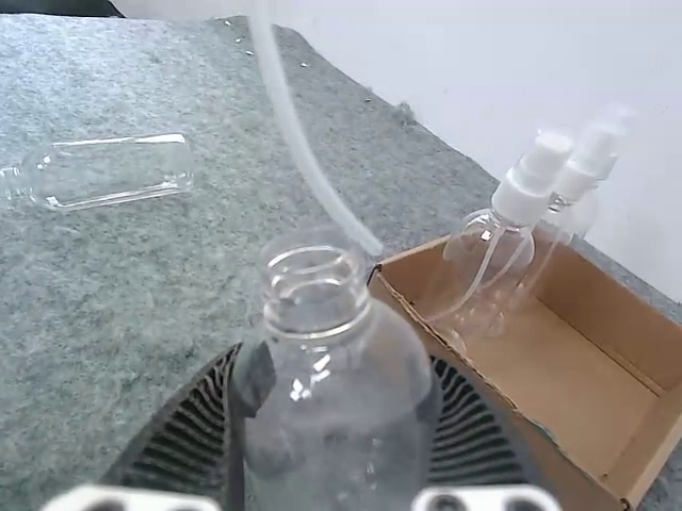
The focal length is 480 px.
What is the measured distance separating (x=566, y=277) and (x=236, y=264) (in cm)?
24.3

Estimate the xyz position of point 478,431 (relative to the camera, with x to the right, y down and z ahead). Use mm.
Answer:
(25, 35, 96)

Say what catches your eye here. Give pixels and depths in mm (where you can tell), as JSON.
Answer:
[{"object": "tube", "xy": [295, 132], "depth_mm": 505}, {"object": "bottle", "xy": [325, 384]}, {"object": "box floor", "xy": [575, 367], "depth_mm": 347}]

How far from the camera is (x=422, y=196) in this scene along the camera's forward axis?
48.4cm

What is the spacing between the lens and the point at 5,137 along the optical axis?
357 millimetres

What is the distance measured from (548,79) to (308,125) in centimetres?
25.1

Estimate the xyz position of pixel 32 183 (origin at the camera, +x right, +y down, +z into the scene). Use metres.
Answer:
(-0.214, -0.049, 0.323)

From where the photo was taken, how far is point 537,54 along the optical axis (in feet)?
1.58

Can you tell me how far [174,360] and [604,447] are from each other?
26.0 cm

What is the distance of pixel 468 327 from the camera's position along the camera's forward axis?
0.35m

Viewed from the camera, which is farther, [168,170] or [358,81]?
[358,81]

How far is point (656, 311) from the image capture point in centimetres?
32.7

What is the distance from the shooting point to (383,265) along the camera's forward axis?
28.7 cm

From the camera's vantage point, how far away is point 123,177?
35.8 cm

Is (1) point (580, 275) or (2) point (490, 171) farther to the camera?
(2) point (490, 171)

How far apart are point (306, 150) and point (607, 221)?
0.31 metres

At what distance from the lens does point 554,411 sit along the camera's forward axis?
0.31 m

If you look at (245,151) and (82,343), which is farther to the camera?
(245,151)
